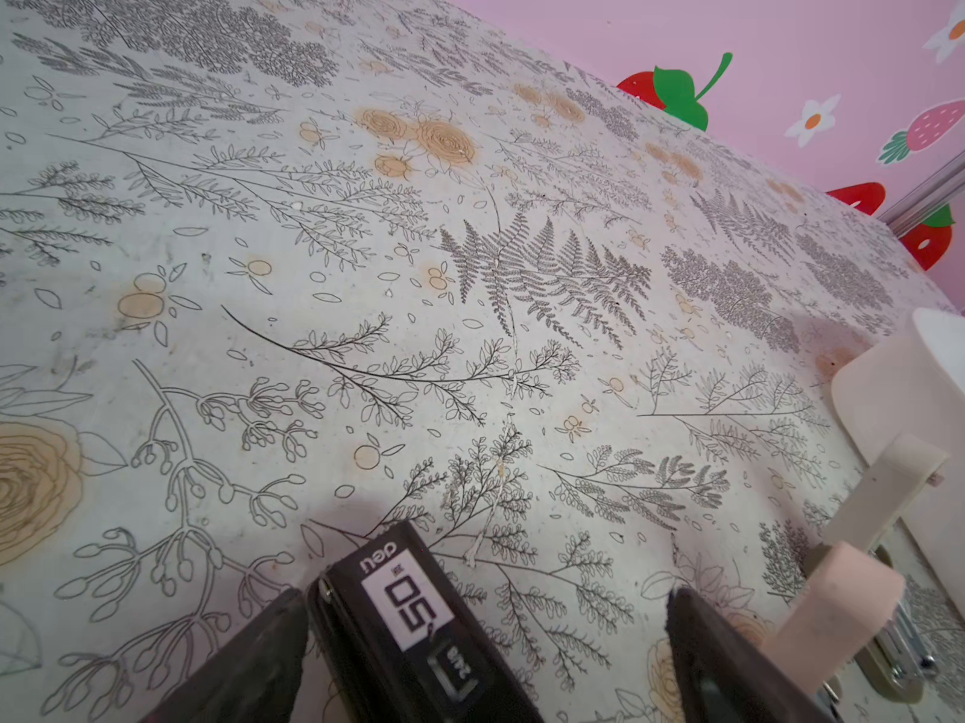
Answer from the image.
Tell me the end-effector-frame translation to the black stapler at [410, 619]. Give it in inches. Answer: Go 0.7 in left, 0.0 in down and 0.0 in back.
